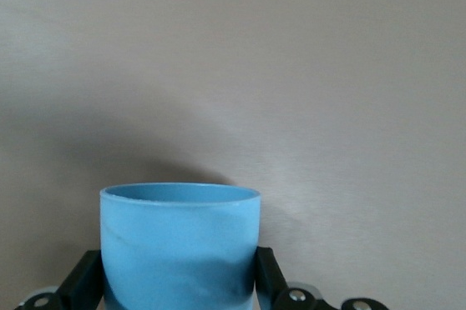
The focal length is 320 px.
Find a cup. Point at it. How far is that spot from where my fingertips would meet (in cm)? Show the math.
Where the fingertips would meet: at (179, 261), depth ≈ 16.4 cm
Cup: at (179, 242), depth ≈ 12.4 cm
Forward = object depth − fingertip depth = 12.4 − 16.4 = -4.0 cm
Right of the fingertips ≈ 0.2 cm
Down from the fingertips ≈ -2.2 cm
Distance = √(forward² + right² + down²) = √((-4.0)² + 0.2² + (-2.2)²) = 4.6 cm
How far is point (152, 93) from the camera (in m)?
0.202
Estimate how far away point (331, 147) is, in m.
0.199
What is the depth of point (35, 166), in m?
0.200
